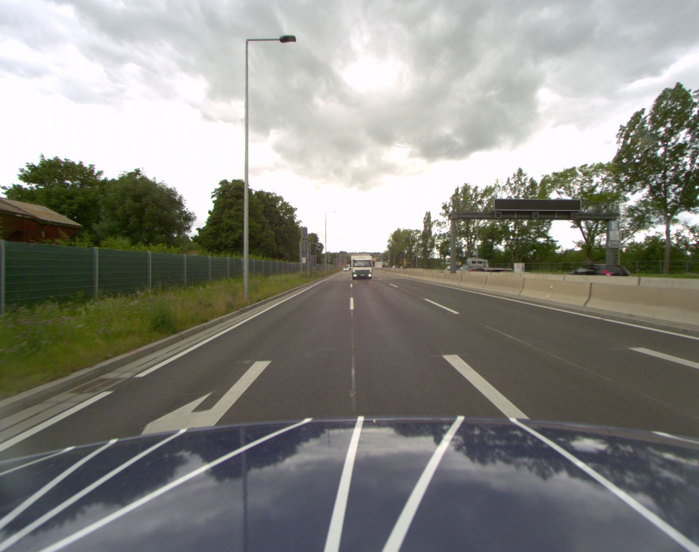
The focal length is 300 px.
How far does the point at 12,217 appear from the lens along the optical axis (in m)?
10.1

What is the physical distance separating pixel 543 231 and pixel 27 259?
5492 cm

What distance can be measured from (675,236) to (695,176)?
7583 mm

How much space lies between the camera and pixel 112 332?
697 cm

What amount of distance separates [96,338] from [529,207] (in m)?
27.8

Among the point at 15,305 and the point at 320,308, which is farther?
the point at 320,308

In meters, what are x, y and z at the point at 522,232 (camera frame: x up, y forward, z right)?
(7.17, 47.47, 28.62)

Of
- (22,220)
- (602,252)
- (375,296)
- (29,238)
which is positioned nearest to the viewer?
(22,220)

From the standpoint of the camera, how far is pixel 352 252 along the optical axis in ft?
119

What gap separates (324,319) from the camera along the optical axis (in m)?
9.44

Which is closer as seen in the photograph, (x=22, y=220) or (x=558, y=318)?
(x=558, y=318)

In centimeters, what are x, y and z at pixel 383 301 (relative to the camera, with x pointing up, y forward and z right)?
(-121, 1396, 162)

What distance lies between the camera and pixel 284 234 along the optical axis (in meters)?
49.4

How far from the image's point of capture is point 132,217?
21.5 m

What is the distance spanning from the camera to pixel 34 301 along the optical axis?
26.6 feet

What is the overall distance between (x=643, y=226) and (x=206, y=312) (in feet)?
152

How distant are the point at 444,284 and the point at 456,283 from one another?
2185 millimetres

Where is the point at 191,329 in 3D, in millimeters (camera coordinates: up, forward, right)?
(-1368, 7834, -4047)

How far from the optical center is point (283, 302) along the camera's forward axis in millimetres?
14608

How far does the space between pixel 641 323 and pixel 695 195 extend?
1148 inches

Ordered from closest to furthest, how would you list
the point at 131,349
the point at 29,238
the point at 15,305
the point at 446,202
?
the point at 131,349 → the point at 15,305 → the point at 29,238 → the point at 446,202

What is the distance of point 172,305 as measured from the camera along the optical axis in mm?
8960

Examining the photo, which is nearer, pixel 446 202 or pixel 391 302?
pixel 391 302
